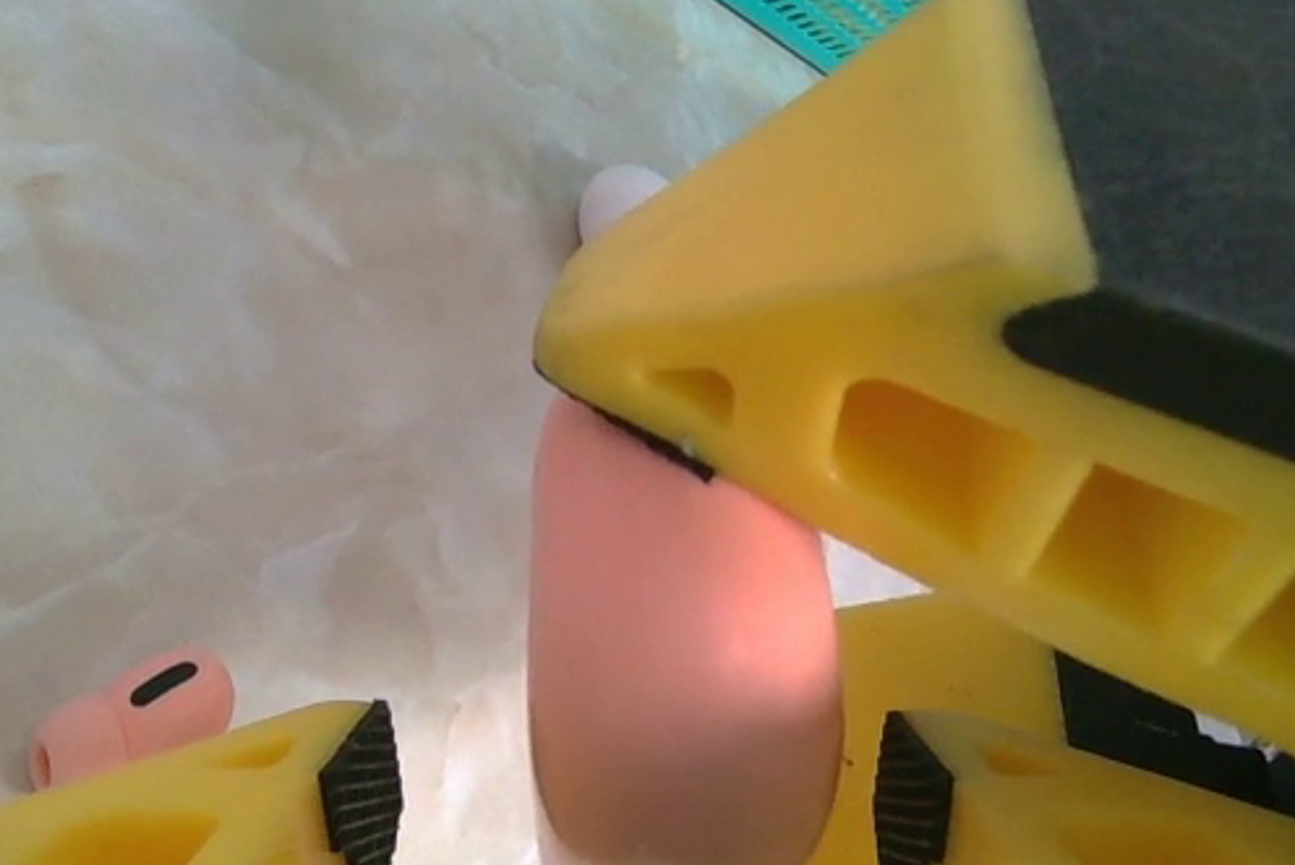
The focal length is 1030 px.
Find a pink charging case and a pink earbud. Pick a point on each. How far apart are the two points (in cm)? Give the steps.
Pink charging case: pixel (685, 641), depth ≈ 6.3 cm
Pink earbud: pixel (168, 701), depth ≈ 11.9 cm
Gap in the image plane ≈ 6.1 cm
Depth gap = 11.9 - 6.3 = 5.6 cm
Distance = sqrt(gap in the image plane^2 + depth gap^2) = sqrt(6.1^2 + 5.6^2) = 8.3 cm
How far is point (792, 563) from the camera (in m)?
0.066
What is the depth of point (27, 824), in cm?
6.9
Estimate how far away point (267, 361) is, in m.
0.165
